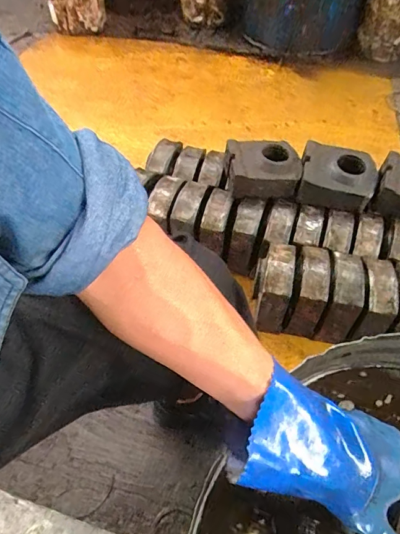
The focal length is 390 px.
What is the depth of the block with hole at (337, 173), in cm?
103.1
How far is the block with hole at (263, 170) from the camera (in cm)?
104.9
